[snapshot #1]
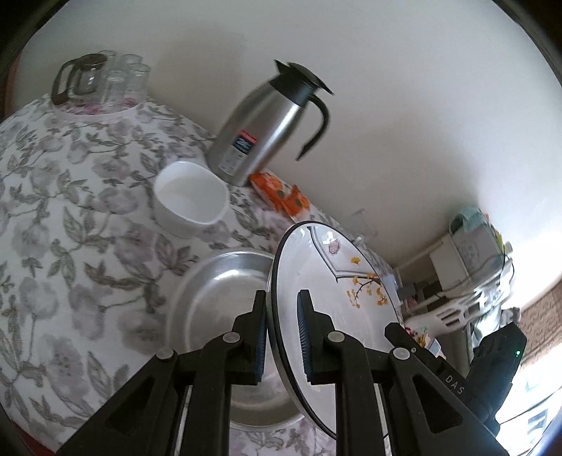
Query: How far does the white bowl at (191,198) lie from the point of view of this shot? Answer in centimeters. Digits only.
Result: 34.1
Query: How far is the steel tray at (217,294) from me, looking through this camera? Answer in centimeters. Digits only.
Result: 25.3
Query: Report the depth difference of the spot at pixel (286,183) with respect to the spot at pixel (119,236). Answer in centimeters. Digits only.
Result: 36.6
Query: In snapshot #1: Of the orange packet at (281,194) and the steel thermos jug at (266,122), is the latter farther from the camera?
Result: No
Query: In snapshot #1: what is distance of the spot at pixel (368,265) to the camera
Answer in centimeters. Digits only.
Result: 22.0
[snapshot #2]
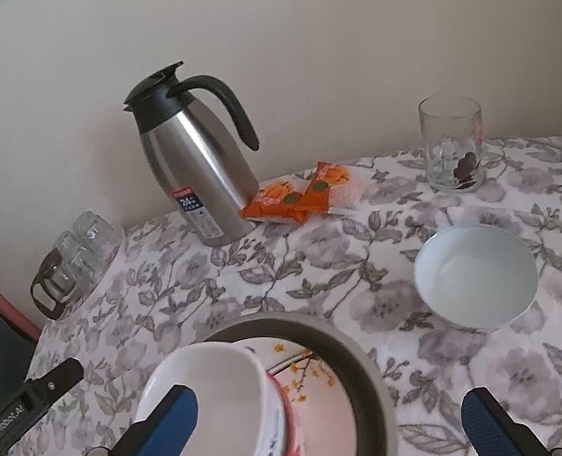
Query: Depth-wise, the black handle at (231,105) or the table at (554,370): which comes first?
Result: table
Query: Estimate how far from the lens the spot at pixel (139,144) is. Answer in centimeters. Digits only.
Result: 58.3
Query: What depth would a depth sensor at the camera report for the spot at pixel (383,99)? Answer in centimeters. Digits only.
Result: 47.5
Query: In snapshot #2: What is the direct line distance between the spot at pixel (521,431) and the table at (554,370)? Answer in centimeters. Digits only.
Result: 21.8
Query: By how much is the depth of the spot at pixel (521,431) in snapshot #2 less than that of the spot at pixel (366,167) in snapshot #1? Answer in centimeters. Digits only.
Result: 50.5
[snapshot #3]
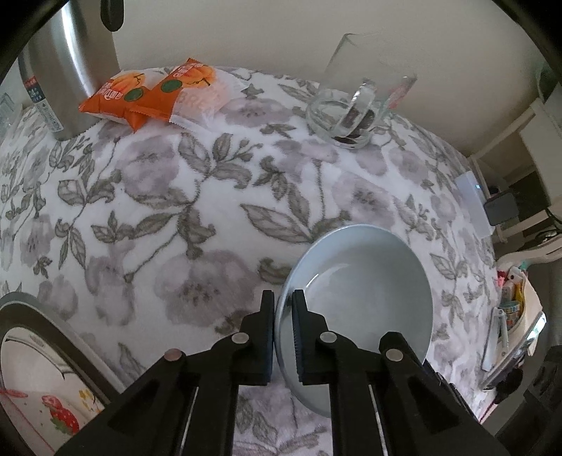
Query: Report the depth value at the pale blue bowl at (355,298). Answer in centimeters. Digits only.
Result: 13.6
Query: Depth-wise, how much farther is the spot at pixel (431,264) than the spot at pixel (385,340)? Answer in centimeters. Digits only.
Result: 8.2
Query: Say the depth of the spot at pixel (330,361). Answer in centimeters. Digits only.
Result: 6.7
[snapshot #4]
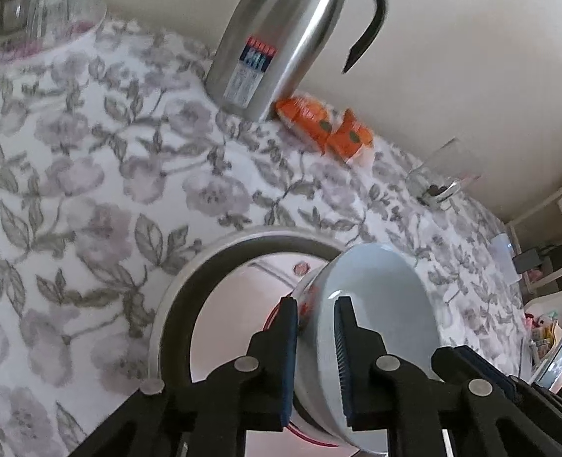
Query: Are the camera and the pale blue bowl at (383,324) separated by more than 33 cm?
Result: No
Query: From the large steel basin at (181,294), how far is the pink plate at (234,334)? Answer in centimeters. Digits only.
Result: 4.8
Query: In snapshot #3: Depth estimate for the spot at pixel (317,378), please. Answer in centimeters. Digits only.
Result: 6.3
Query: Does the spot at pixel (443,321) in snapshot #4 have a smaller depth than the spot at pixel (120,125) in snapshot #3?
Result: No
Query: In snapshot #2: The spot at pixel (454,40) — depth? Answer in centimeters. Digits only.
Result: 37.9
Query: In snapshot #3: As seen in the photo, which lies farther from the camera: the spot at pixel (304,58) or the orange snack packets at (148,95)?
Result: spot at pixel (304,58)
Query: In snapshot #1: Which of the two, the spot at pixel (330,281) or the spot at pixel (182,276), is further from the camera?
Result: spot at pixel (182,276)
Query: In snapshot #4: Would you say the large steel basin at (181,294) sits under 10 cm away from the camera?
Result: No
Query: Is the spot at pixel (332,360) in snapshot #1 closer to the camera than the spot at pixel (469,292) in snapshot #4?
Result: Yes
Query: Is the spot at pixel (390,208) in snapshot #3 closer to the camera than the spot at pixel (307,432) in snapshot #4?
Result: No
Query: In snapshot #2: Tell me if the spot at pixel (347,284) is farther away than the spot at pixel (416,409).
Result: Yes
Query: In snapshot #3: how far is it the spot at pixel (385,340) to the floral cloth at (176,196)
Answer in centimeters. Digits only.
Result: 18.9
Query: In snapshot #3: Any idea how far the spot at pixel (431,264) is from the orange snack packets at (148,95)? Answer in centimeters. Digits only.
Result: 34.9
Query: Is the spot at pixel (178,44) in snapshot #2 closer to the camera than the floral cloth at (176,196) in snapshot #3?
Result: No
